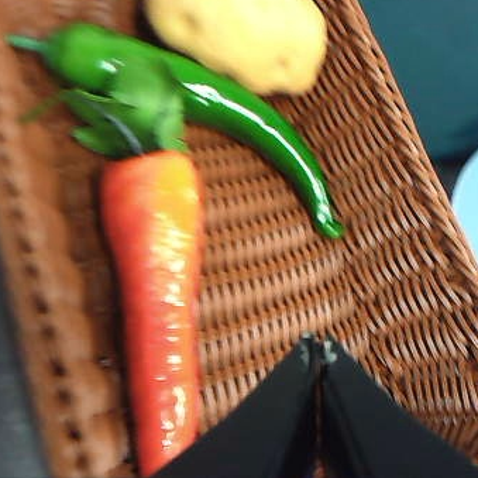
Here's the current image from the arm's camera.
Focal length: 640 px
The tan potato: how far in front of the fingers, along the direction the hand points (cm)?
19.5 centimetres
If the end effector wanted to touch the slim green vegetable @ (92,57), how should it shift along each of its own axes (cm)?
10.0 centimetres left, then 4.3 centimetres up, then 17.9 centimetres forward
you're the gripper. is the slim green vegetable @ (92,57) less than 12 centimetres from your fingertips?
No
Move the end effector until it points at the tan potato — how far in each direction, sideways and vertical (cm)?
4.4 centimetres left, then 6.6 centimetres up
